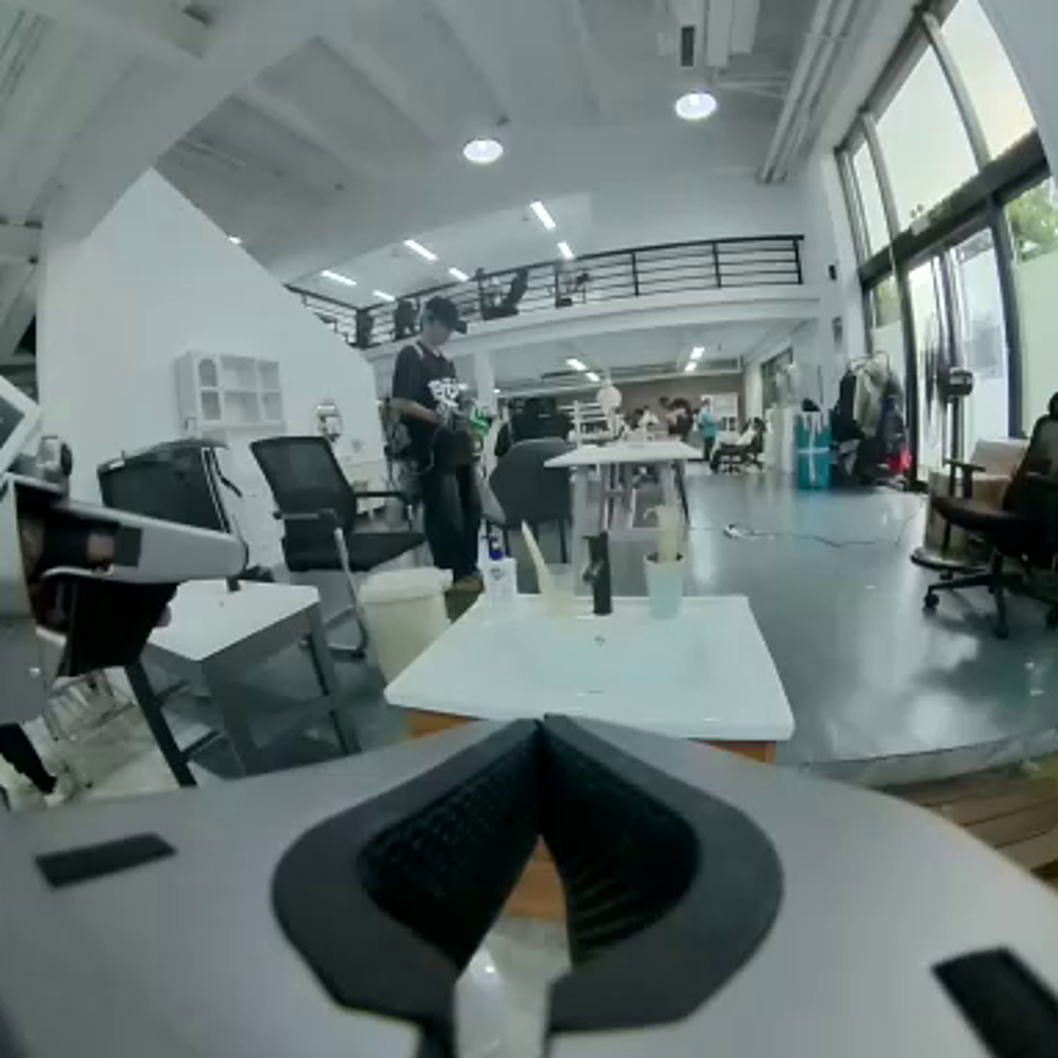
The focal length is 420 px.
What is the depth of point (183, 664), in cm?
78.5
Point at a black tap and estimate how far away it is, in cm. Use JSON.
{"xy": [595, 575], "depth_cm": 83.2}
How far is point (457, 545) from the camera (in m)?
2.29
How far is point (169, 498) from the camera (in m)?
1.74
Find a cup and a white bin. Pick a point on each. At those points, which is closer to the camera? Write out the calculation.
Cup: at (661, 573), depth ≈ 78.4 cm
White bin: at (404, 600), depth ≈ 129.1 cm
Comparison: 78.4 < 129.1
Closer to the camera: cup
